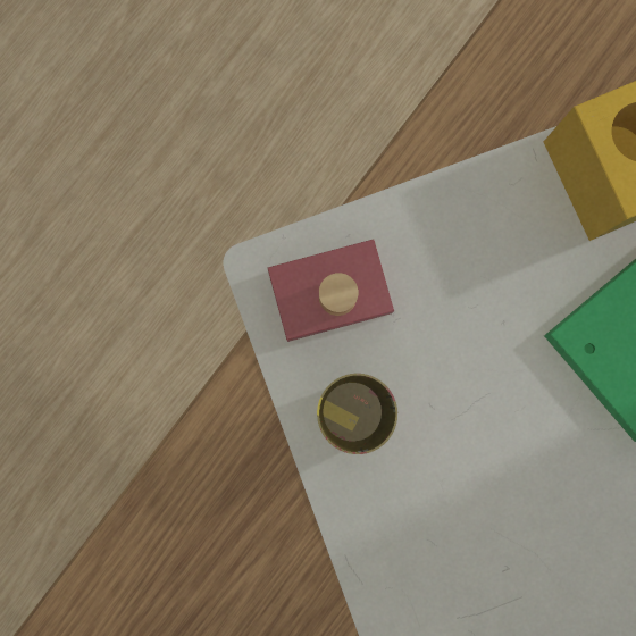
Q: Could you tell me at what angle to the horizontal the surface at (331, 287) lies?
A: 0 degrees
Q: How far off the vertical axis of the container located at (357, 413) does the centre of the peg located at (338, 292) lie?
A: 6.3 centimetres
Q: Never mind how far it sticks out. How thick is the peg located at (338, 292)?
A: 2.1 centimetres
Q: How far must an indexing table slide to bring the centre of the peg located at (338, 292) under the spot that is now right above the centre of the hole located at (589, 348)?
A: 13.9 centimetres
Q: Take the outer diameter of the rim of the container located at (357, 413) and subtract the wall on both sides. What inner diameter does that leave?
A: 3.7 centimetres
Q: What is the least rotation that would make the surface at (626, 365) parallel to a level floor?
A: 0 degrees
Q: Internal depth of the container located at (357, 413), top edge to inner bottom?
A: 5.7 centimetres
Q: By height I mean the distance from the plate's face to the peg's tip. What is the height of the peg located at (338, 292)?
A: 1.8 centimetres
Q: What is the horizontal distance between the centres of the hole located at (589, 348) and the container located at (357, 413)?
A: 13.2 centimetres
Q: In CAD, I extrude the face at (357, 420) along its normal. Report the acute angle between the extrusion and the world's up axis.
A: 0 degrees
